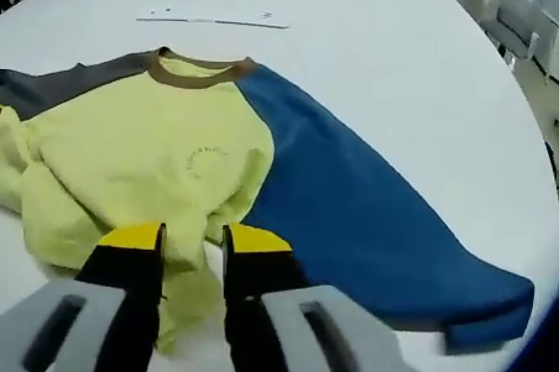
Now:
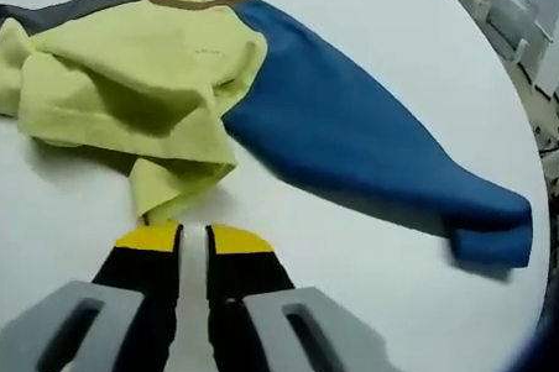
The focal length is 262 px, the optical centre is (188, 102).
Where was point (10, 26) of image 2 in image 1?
[7, 120]
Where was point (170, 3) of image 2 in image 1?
[171, 79]
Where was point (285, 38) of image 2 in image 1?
[295, 127]
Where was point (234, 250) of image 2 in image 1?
on the gripper
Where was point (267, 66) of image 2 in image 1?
[275, 169]
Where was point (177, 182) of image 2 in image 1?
[176, 314]
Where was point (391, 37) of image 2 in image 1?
[411, 97]
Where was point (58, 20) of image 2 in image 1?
[59, 96]
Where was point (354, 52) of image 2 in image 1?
[371, 129]
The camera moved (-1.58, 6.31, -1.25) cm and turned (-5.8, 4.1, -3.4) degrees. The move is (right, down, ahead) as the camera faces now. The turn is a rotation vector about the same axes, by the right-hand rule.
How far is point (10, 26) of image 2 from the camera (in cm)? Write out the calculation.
Match in image 1: (7, 120)
Lens distortion: too large to triangulate
Depth ≈ 20.9 cm
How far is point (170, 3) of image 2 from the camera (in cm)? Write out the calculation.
Match in image 1: (171, 79)
Lens distortion: too large to triangulate
Depth ≈ 30.0 cm
